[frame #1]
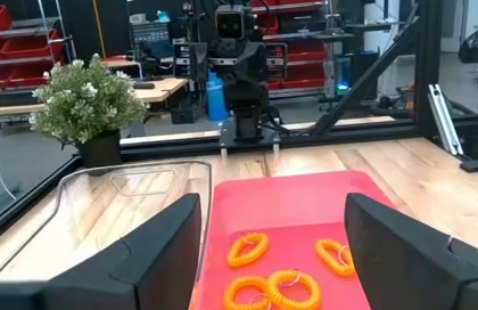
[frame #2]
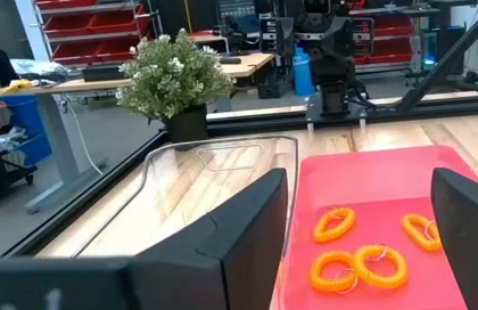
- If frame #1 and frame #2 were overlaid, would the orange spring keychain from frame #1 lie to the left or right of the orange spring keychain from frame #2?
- Left
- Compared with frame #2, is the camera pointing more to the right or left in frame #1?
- Right
